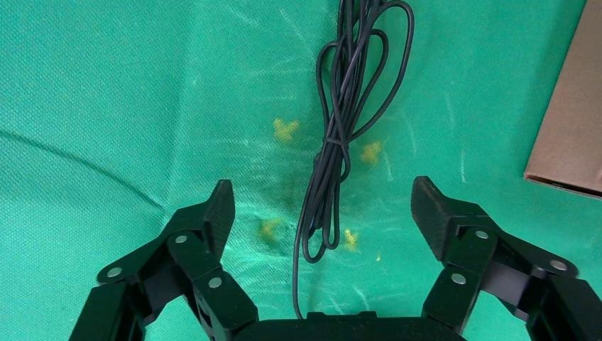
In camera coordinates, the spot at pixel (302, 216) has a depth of 18 centimetres.
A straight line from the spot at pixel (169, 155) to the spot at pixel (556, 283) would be 16 centimetres long.
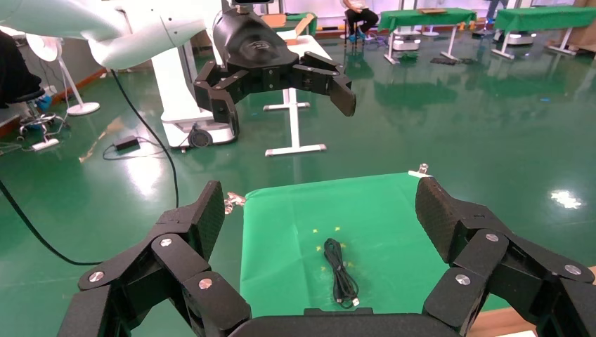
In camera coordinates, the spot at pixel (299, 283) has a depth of 67 centimetres.
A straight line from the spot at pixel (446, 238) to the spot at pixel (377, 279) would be 61 centimetres long.
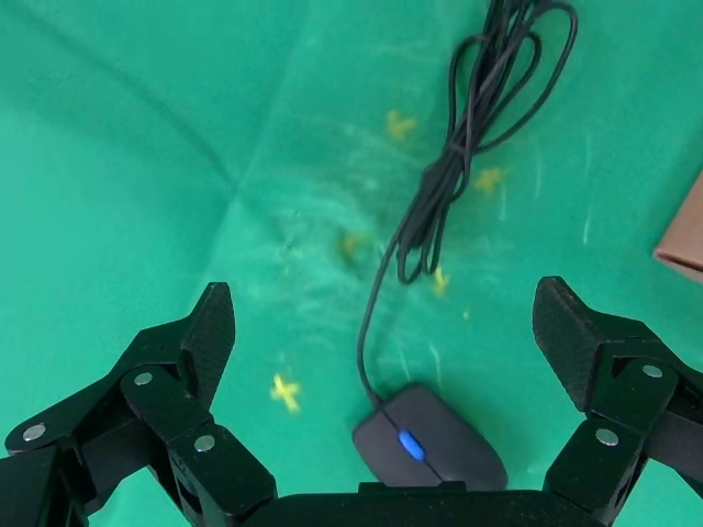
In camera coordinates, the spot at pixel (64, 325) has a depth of 21 centimetres.
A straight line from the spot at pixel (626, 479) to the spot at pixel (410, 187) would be 17 centimetres long.
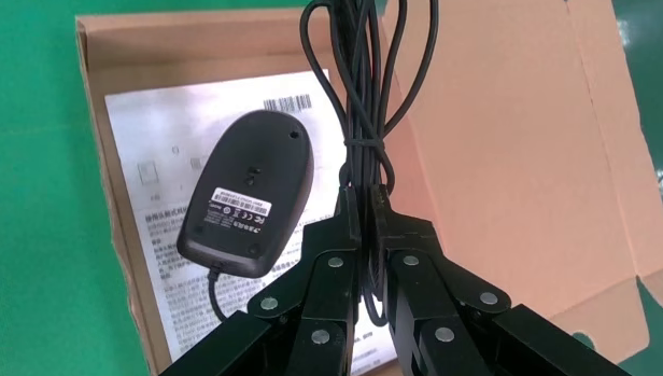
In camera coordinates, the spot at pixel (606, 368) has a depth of 8 centimetres.
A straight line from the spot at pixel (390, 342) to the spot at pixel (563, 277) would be 13 centimetres long.
